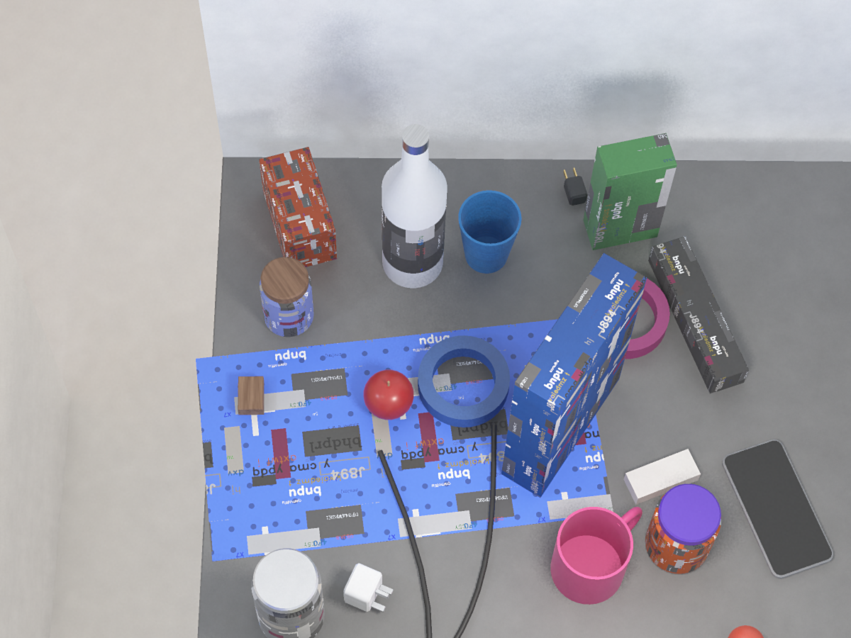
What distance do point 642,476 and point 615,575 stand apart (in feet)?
0.54

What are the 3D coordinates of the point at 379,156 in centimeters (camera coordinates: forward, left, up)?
(252.4, 6.1, 21.9)

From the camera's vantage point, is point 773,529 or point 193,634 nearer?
point 773,529

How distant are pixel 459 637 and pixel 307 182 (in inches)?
23.00

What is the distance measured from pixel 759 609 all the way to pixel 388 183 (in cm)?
64.9

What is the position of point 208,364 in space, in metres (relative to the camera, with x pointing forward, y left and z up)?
(2.279, 0.264, -0.055)

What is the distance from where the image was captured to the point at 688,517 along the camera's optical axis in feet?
6.85

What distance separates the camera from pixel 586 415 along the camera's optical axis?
7.187 ft

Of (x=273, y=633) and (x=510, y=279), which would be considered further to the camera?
(x=510, y=279)

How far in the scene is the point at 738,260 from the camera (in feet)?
7.72

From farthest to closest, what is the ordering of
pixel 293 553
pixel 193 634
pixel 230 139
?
pixel 193 634 > pixel 230 139 > pixel 293 553

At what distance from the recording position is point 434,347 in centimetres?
226.7

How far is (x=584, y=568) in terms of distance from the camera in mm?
2171

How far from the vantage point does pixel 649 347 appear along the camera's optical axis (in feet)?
7.48

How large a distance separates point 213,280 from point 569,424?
1276 mm

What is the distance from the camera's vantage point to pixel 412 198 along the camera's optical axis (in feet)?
7.04

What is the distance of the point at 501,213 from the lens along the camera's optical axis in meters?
2.31
